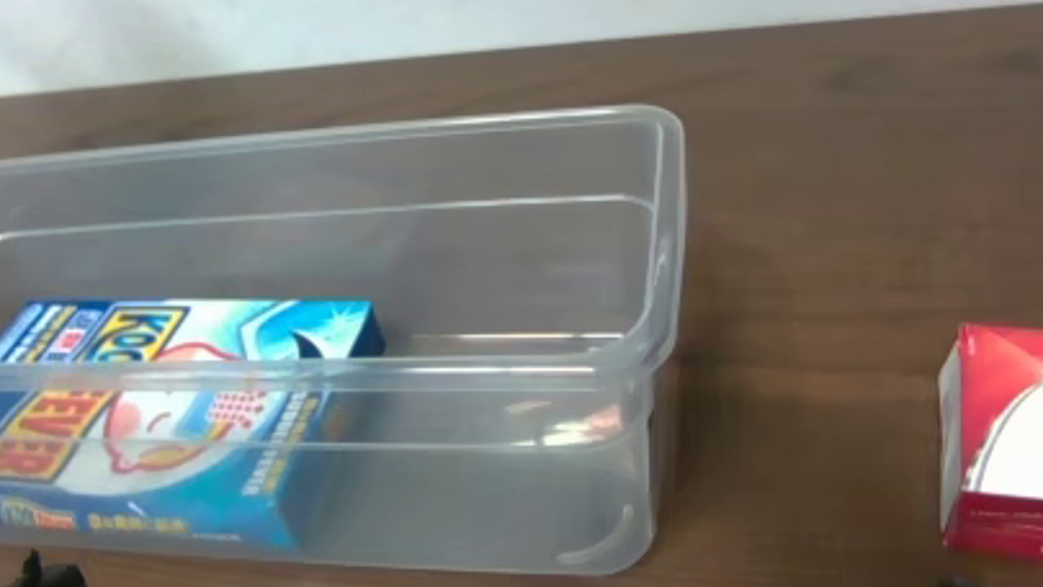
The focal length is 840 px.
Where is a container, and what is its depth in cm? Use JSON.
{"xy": [495, 222], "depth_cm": 31.7}
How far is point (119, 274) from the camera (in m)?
0.368
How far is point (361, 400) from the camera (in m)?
0.222
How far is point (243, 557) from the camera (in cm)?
28.6
